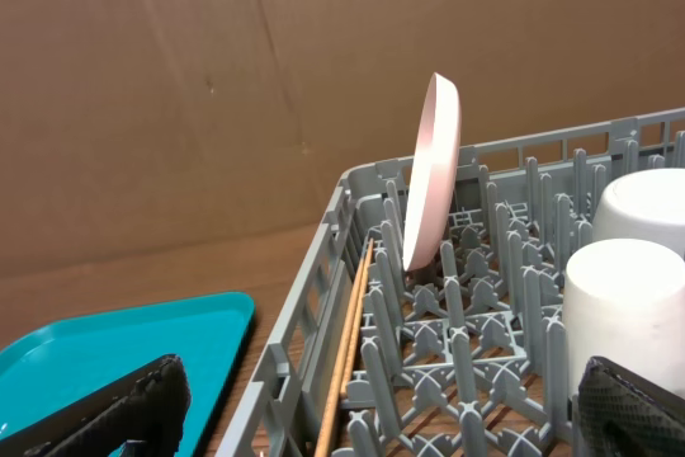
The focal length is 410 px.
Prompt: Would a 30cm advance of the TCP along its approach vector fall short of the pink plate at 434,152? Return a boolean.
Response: false

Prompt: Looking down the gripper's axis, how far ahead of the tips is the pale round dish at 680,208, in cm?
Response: I'd say 20.3cm.

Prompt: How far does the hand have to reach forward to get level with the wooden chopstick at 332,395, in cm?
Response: 14.3cm more.

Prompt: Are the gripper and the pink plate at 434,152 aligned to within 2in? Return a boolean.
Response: true

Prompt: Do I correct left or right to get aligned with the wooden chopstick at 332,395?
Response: My answer: left.

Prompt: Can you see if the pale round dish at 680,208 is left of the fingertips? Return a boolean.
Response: false

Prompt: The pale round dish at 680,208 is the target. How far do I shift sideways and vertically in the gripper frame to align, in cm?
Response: It's 21.4cm to the right and 3.9cm down.

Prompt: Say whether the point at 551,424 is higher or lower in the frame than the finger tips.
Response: In the frame, the point at 551,424 appears lower than the finger tips.

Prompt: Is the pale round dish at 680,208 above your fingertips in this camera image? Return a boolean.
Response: True.

